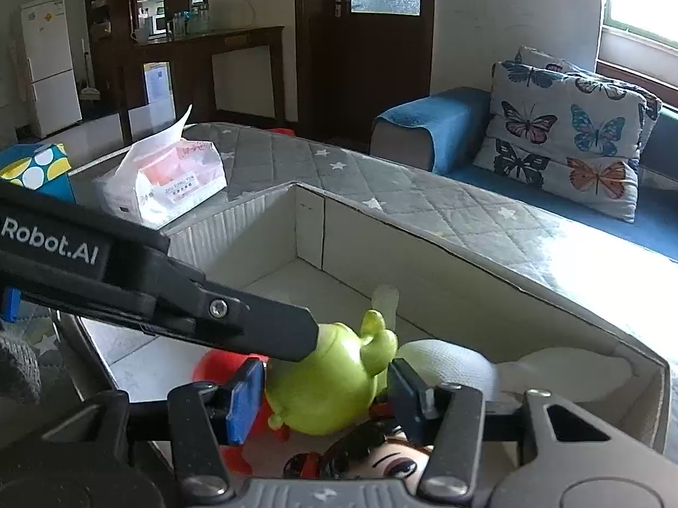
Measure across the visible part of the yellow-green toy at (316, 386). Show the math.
True span ≈ 6.5 cm
Endpoints: (268, 421), (393, 332)
Span in pixels = √((393 - 268)² + (421 - 332)²) = 153 px
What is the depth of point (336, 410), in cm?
15.7
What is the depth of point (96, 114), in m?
3.44
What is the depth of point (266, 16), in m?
2.13
